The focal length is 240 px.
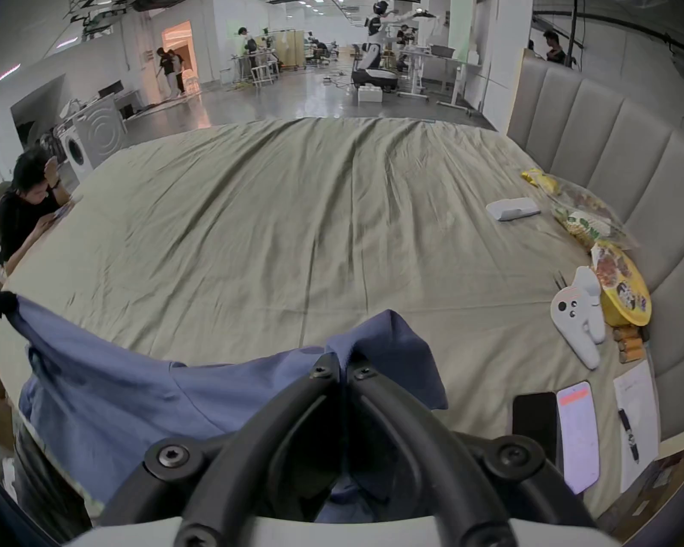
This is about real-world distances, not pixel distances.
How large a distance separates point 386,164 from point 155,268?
1.722 feet

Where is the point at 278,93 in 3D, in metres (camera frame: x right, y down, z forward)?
(-1.115, -3.103, 3.342)

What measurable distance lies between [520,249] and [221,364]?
1.612 ft

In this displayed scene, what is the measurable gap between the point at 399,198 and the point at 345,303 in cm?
24.6

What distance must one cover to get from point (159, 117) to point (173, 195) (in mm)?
5416

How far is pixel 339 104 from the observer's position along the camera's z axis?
2.630 m

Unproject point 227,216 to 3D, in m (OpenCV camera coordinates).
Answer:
(-0.215, -0.103, 0.412)

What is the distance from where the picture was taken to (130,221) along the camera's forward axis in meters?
0.418

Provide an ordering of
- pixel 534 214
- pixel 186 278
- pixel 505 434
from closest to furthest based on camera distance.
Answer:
pixel 505 434 < pixel 186 278 < pixel 534 214

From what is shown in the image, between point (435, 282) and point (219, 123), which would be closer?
point (435, 282)

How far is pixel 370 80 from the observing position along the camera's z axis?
2793 mm

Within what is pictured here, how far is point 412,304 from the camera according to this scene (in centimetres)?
30.3

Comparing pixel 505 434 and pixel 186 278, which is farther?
pixel 186 278

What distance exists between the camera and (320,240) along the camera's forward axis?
0.372m

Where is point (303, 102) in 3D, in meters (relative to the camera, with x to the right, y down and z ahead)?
(-0.553, -2.372, 2.811)

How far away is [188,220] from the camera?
0.406m

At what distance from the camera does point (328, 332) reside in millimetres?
282

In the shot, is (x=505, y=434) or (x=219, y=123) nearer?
(x=505, y=434)

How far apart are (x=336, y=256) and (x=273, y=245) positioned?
0.102 m

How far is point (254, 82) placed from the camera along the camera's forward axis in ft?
12.678

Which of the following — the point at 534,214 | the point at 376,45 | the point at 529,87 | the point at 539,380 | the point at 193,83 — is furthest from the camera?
the point at 193,83

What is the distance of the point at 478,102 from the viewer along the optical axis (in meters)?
2.380

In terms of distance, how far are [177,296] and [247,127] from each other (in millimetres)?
704
